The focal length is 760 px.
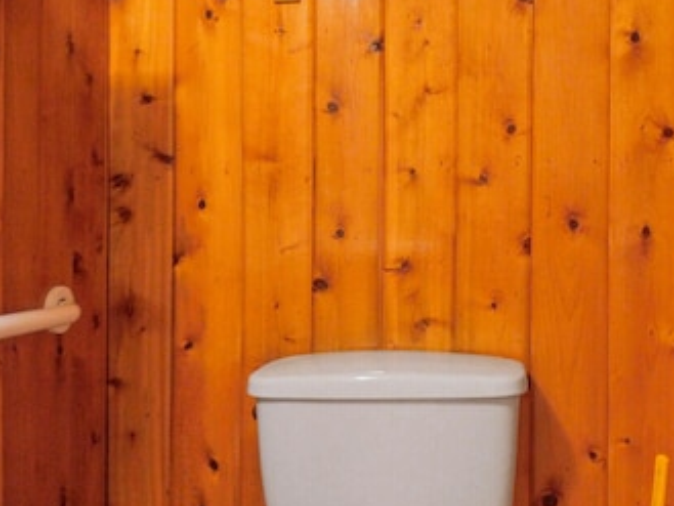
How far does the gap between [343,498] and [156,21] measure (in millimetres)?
941

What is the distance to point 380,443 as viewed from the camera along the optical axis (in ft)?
3.99

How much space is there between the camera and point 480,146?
1.35 metres

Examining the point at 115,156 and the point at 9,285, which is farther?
the point at 115,156

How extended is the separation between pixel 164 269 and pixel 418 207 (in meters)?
0.50

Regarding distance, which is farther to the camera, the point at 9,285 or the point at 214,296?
the point at 214,296

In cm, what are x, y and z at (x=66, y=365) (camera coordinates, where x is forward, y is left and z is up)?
(140, 47, -20)

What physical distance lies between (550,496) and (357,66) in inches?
33.5

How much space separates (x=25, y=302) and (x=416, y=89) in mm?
754

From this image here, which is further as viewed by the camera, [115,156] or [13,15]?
[115,156]

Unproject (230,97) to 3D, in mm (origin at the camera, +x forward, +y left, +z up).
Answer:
(1447, 198, 296)

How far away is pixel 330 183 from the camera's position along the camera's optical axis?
1411mm

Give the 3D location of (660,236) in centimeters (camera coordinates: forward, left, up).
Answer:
(129, -57, 3)

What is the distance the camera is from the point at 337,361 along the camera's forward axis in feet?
4.27

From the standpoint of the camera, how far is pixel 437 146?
1.37 metres

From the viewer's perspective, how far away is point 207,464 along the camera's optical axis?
1.47 m

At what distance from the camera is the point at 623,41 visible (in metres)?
1.29

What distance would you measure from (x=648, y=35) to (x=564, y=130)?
22 centimetres

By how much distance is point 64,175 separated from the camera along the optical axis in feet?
4.52

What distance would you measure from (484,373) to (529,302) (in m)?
0.20

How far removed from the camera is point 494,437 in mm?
1193
